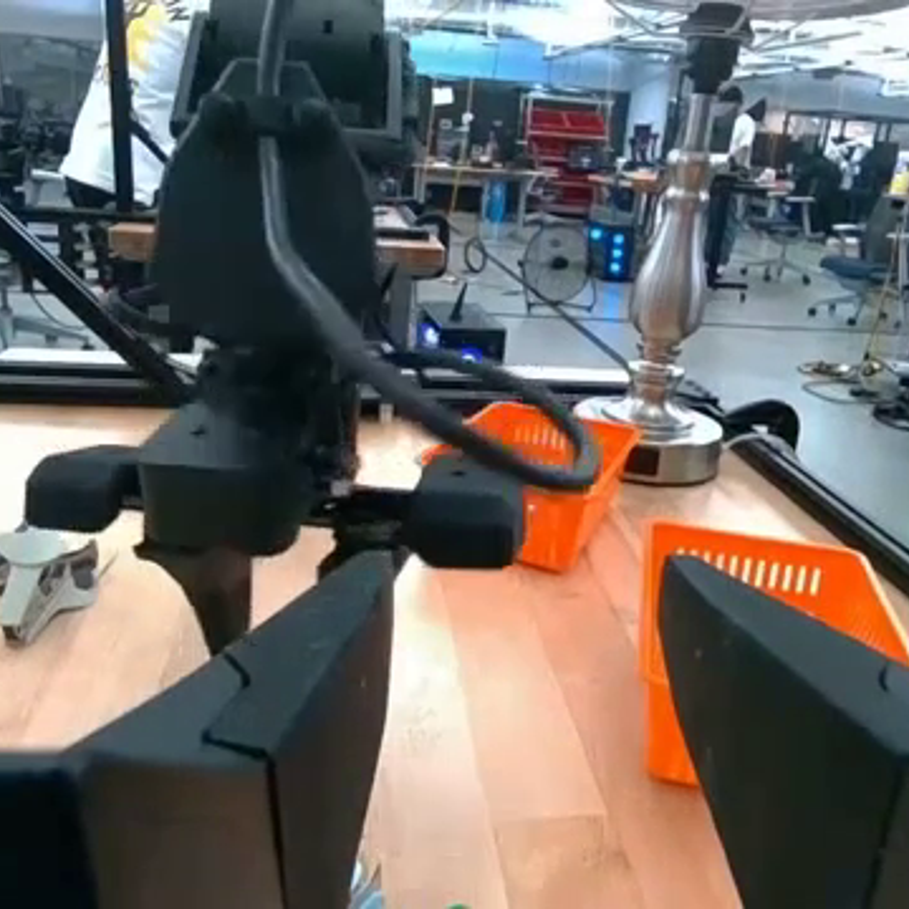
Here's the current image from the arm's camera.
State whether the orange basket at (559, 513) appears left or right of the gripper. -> Right.
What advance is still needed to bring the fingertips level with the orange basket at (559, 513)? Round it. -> Approx. 34 cm.
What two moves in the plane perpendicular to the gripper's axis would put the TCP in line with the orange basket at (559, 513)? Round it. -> Right by 5 cm and down by 15 cm.
